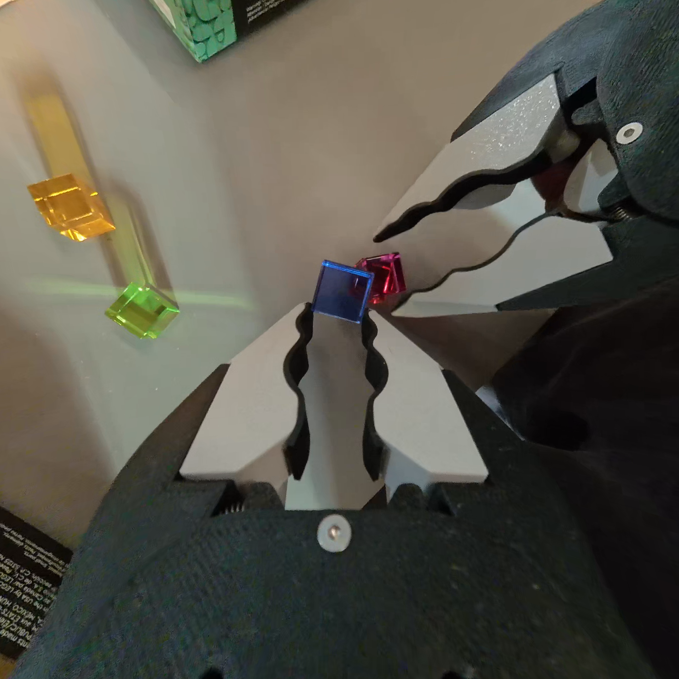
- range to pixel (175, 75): 0.19 m.
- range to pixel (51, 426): 0.18 m.
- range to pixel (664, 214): 0.09 m.
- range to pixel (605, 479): 0.16 m.
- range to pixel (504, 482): 0.06 m.
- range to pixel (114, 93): 0.19 m.
